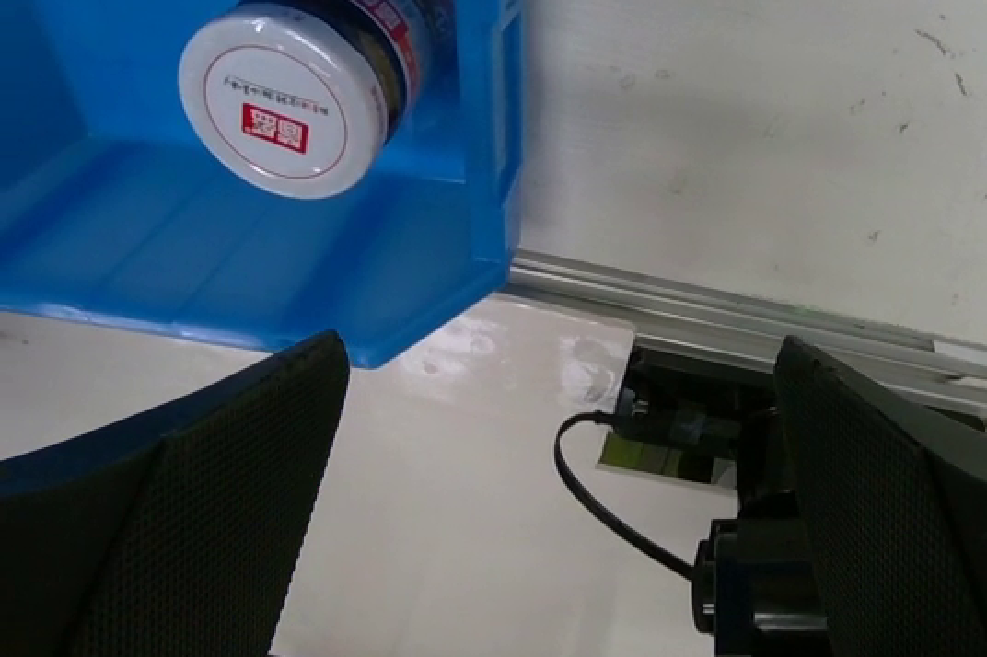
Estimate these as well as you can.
| the white-lidded jar at pixel [301, 81] depth along approach from fingertips | 91 mm |
| lateral correction for the blue bin at pixel [129, 230] | left |
| the white-lidded jar at pixel [301, 81] lateral position vs fingertips | left by 78 mm |
| end effector advance needed to reach the blue bin at pixel [129, 230] | 120 mm |
